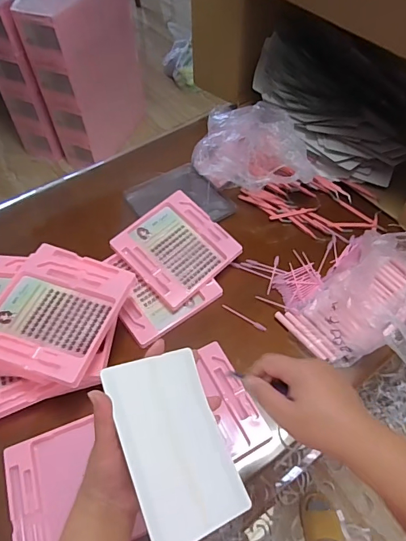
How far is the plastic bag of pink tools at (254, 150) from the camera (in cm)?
95.1
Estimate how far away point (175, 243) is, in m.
0.83
